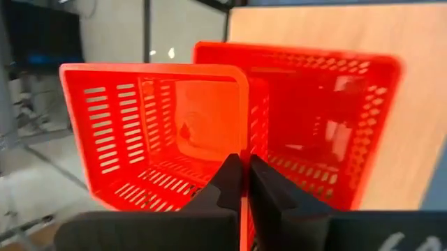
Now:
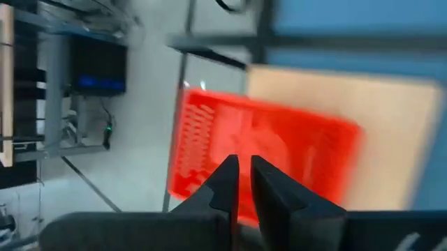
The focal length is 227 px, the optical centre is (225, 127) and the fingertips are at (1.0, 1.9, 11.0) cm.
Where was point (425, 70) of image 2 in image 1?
out of view
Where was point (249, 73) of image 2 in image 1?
[231, 17]
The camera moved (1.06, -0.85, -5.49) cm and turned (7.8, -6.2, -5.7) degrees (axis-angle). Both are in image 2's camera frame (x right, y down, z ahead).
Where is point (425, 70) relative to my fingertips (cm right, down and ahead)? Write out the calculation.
In image 1: out of view, so can't triangulate
Estimated depth ≈ 22.6 cm
Right of the camera ≈ 20.2 cm
Down from the camera ≈ -5.8 cm
Offset = (right, down, depth) - fingertips = (20.2, -5.8, 22.6) - (1.0, 1.9, 11.0) = (19.2, -7.7, 11.6) cm
If I closed now, would that point be between the fingertips? no
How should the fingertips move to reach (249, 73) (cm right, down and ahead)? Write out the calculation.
In image 1: (231, 17)
Lens distortion: small
Without the rotation = (231, 17) rotated by (-7.8, 6.2, 5.7) degrees = (264, 54)
Parallax in y = 54 - 73 = -19 px
Pixels from centre = 54 - 127 = -73 px
Depth = (focal length * move down - pixels from centre * move ahead) / parallax = (227 * (-0.85) - (-73) * (-5.49)) / (-19) = (-192.95 - 400.77) / (-19) = -593.72 / (-19) = 31.2 cm
Right of the camera = (x - centre x) * depth / focal length = (249 - 225) * 31.2 / 227 = 3.3 cm
Down from the camera = (y - centre y) * depth / focal length = (73 - 127) * 31.2 / 227 = -7.4 cm
Offset = (right, down, depth) - fingertips = (3.3, -7.4, 31.2) - (1.0, 1.9, 11.0) = (2.3, -9.3, 20.2) cm
If I closed now, would that point be between the fingertips? no
